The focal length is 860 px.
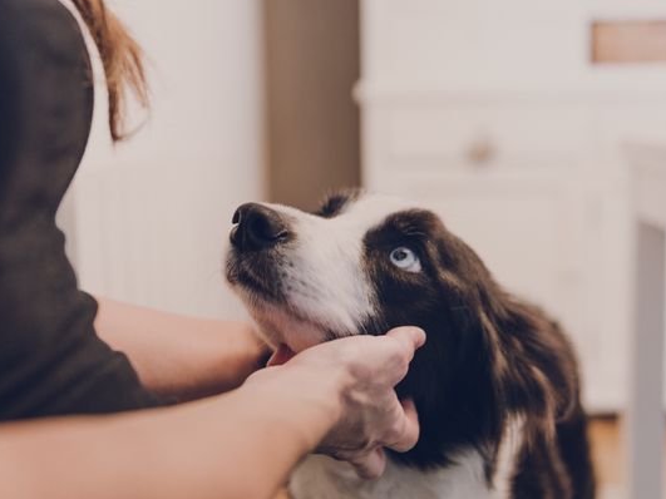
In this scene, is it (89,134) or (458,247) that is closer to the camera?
(89,134)

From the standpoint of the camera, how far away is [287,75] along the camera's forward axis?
214cm

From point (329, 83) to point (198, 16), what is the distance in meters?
1.52

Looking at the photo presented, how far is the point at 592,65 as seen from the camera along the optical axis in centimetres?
188

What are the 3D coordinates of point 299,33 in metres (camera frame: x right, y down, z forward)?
(-0.09, -0.55, 2.18)

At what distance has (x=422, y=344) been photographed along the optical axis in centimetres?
49

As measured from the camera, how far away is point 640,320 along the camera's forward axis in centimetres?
107

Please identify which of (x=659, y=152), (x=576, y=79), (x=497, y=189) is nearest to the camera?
(x=659, y=152)

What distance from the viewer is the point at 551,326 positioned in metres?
0.70

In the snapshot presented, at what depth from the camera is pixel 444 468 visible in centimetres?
59

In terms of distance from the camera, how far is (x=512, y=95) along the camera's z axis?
1746 mm

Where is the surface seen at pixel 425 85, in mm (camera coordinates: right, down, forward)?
(199, -352, 1837)

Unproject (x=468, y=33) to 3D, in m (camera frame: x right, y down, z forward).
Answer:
(0.30, -0.47, 1.87)

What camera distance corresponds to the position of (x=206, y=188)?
0.67 meters

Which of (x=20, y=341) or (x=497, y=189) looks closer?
(x=20, y=341)

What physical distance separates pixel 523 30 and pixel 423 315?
1444 mm

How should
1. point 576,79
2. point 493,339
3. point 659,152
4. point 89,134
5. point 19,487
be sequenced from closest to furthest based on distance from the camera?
point 19,487
point 89,134
point 493,339
point 659,152
point 576,79

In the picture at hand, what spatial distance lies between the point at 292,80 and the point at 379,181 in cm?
63

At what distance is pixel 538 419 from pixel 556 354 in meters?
0.06

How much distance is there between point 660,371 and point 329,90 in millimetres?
1349

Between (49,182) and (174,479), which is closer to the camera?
(174,479)

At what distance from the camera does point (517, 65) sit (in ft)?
6.13

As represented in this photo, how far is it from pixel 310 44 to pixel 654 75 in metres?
0.86
